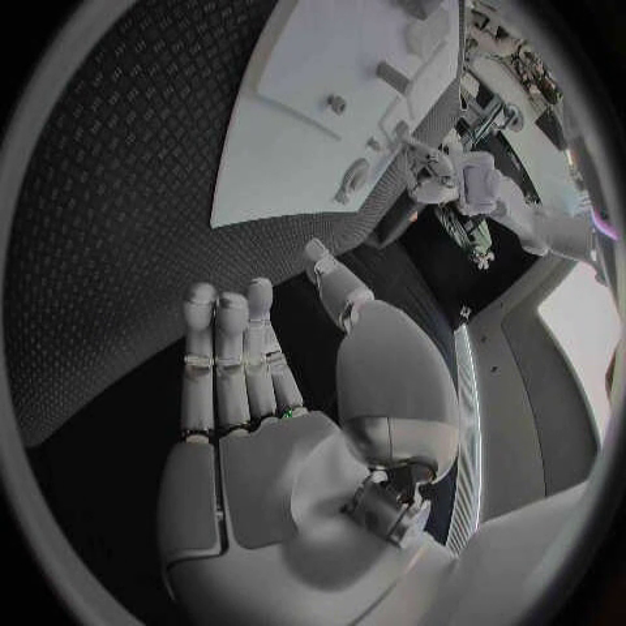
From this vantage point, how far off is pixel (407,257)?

7 ft

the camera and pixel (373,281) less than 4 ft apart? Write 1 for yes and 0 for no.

0

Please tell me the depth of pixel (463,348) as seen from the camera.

7 ft

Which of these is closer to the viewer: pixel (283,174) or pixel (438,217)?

pixel (283,174)

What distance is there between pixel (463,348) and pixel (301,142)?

11 ft

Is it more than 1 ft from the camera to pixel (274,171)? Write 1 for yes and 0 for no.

0

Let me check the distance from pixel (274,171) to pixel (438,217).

7 ft

